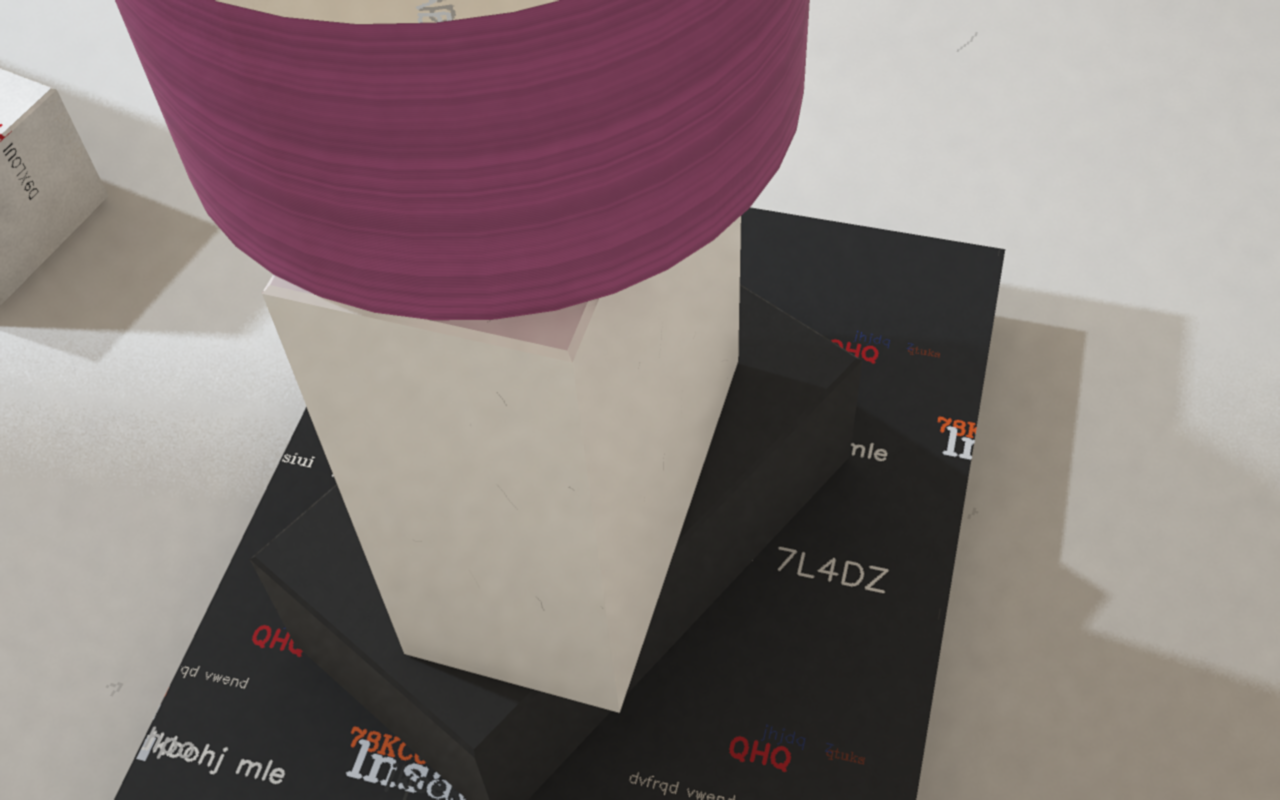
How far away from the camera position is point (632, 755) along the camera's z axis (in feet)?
0.841

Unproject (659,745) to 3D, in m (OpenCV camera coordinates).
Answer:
(0.003, 0.061, 0.257)

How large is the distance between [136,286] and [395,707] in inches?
6.36

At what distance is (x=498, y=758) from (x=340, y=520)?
5.0cm

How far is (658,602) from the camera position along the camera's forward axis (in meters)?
0.249

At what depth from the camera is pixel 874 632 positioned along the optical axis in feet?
0.880

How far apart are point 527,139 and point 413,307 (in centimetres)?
2.8

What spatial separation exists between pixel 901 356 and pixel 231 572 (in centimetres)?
14.4

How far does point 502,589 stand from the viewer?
0.661 ft

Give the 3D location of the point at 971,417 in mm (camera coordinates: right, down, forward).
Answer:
(68, 4, 296)

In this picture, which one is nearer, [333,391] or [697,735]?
[333,391]

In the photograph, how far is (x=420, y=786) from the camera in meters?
0.255

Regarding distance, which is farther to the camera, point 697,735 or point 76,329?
point 76,329

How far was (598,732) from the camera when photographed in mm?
259

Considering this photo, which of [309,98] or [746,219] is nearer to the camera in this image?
[309,98]

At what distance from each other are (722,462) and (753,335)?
2.9cm

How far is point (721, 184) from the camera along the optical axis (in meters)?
0.154

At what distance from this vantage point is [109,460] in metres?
0.325

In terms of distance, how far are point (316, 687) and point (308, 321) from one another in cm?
12.4

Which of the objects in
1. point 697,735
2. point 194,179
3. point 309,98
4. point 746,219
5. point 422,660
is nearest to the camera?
point 309,98

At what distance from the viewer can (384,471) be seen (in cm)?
18.4

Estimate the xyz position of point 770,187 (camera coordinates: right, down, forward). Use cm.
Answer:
(3.3, -5.4, 36.6)

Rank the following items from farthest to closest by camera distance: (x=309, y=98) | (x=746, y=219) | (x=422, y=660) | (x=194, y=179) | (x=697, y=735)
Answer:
(x=746, y=219)
(x=697, y=735)
(x=422, y=660)
(x=194, y=179)
(x=309, y=98)
